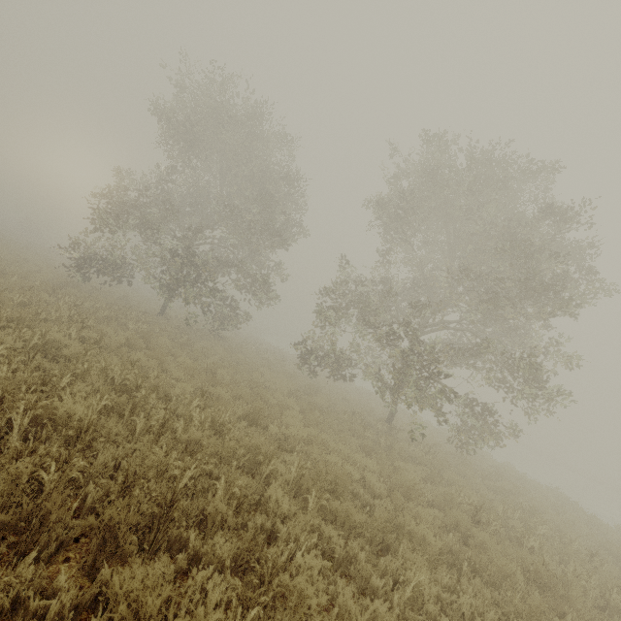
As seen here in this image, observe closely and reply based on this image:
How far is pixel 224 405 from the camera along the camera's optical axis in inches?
310

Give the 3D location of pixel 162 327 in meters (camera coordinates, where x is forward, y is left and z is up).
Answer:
(15.29, 7.29, -0.84)

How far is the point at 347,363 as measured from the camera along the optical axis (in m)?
15.6

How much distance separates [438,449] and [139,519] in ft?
43.4

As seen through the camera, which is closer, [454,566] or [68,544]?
[68,544]

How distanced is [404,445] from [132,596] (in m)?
11.0

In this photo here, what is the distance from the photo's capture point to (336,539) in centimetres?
456

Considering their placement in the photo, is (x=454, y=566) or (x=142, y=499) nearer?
(x=142, y=499)

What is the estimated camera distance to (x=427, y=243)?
53.7ft

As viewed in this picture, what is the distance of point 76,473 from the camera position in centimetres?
327

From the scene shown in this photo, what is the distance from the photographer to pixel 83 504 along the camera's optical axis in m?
3.67

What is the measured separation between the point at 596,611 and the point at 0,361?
11654mm

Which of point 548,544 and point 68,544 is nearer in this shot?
point 68,544

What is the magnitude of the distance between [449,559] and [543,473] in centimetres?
3354

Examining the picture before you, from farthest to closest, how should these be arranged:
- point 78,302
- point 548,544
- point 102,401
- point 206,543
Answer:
point 78,302 → point 548,544 → point 102,401 → point 206,543

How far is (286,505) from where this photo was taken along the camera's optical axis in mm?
4688

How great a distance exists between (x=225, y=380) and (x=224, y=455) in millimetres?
5766

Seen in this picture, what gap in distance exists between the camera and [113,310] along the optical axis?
13.6 m

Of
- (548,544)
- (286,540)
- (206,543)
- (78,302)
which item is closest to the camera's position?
(206,543)

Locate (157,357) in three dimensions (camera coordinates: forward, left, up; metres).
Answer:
(9.53, 4.69, -1.44)

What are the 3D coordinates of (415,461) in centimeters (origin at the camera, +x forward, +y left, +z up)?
(1141, -387, -554)
